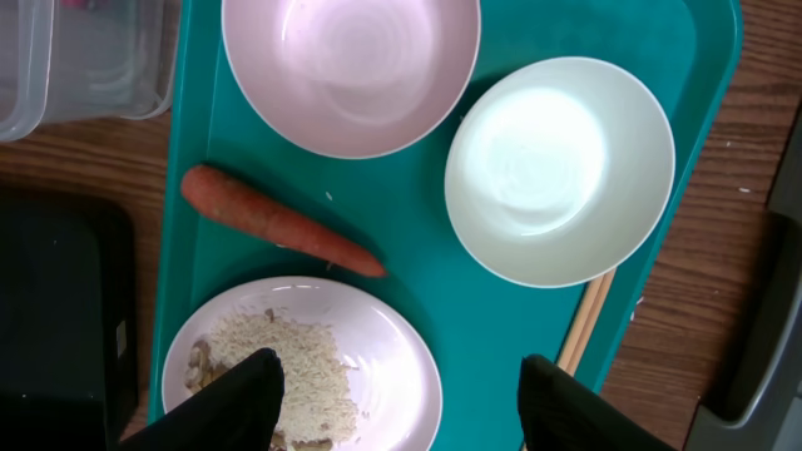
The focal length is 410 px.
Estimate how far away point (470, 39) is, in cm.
19.5
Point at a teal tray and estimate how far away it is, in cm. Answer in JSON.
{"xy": [489, 321], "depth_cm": 28.3}
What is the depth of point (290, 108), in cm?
21.7
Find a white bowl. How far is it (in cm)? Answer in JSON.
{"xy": [560, 168], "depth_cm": 25.0}
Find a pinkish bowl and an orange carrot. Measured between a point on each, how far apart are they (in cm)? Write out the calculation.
Pinkish bowl: pixel (352, 68), depth: about 23.3 cm
Orange carrot: pixel (223, 199), depth: about 22.8 cm
Gap across the image: about 10.4 cm
Depth gap = 23.3 - 22.8 = 0.5 cm
Straight-line distance = sqrt(gap across the image^2 + depth gap^2) = sqrt(10.4^2 + 0.5^2) = 10.4 cm
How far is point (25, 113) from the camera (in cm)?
14.0
